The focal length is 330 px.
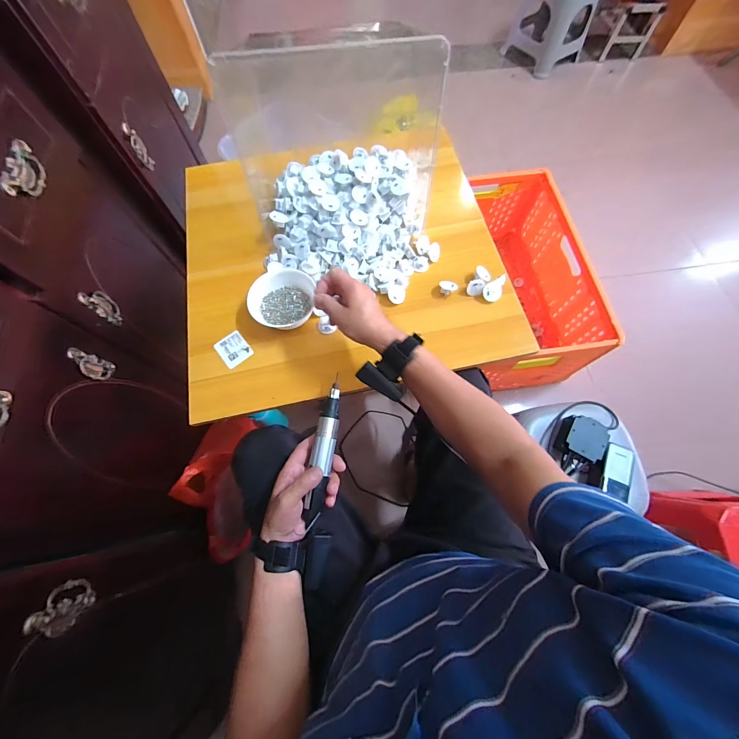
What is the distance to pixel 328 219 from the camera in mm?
595

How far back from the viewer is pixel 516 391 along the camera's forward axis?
111.4 centimetres

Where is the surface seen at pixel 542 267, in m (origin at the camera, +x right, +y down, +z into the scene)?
(0.571, -0.337, 1.085)

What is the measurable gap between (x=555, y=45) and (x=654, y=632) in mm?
2263

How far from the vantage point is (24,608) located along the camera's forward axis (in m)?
0.343

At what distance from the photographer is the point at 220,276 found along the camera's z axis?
63.0cm

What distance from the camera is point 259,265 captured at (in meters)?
0.647

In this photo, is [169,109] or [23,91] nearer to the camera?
[23,91]

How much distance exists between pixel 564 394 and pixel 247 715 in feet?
3.545

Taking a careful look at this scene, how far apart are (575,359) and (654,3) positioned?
6.389 feet

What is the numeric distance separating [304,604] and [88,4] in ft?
3.346

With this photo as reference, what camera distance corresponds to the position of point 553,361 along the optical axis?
0.836 m

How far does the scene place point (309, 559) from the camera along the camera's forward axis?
434 millimetres

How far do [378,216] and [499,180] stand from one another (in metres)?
0.631

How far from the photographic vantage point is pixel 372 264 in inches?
23.78

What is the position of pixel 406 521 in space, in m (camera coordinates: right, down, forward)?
(0.067, 0.278, 0.601)

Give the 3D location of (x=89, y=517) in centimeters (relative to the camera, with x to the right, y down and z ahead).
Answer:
(-43.0, 22.7, 50.3)

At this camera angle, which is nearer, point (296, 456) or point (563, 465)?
point (296, 456)

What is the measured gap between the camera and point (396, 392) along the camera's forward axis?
0.455 m

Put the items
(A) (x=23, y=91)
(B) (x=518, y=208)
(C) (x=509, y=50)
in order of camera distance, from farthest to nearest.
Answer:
(C) (x=509, y=50) > (B) (x=518, y=208) > (A) (x=23, y=91)

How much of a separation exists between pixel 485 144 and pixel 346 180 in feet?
4.495

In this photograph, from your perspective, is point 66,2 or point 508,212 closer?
point 66,2

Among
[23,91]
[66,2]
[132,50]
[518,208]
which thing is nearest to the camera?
[23,91]
